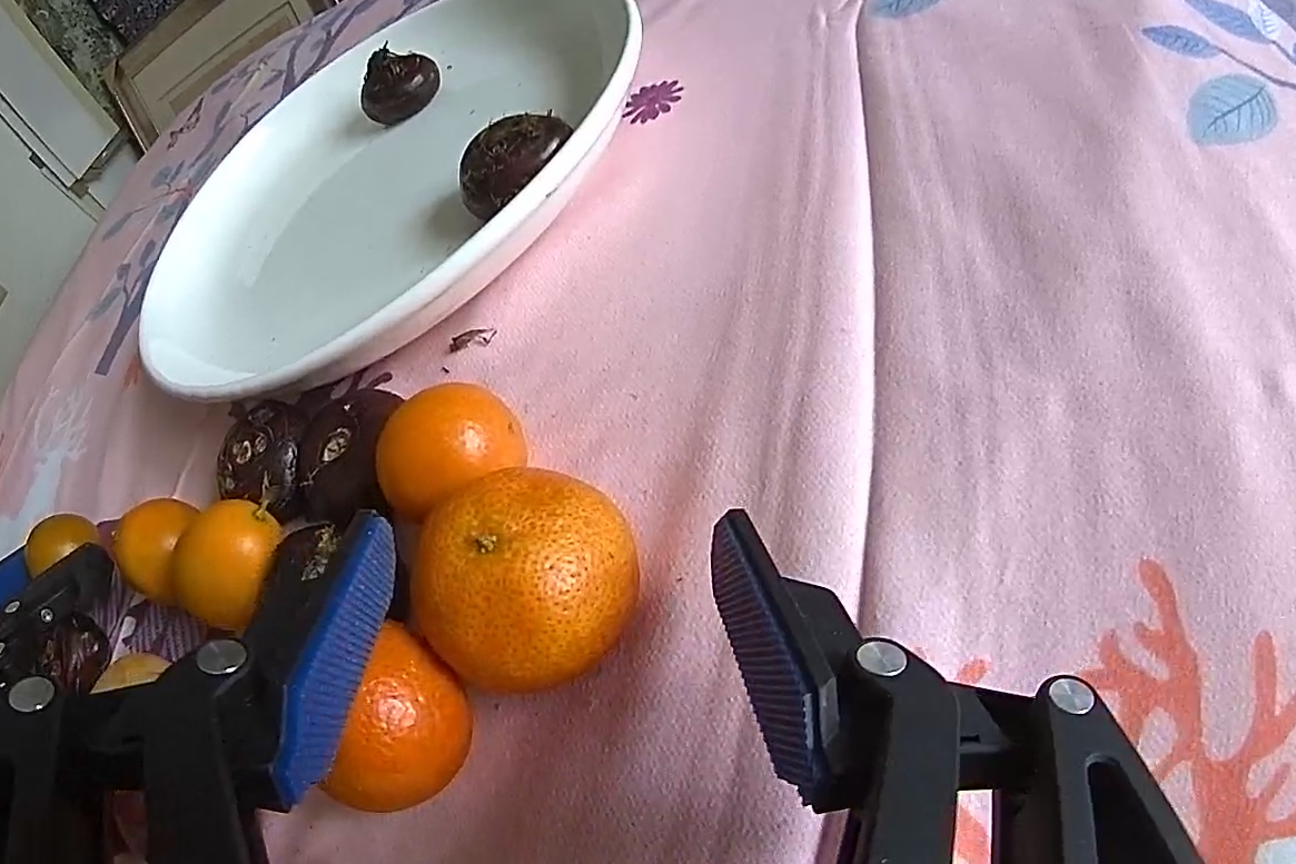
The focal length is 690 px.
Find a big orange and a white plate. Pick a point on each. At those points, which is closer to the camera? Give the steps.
Big orange: pixel (523, 589), depth ≈ 11.7 cm
White plate: pixel (330, 238), depth ≈ 28.7 cm
Compare the depths: 11.7 < 28.7
Closer to the camera: big orange
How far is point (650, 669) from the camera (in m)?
0.129
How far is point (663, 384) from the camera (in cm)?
17.3
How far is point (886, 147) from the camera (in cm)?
17.8
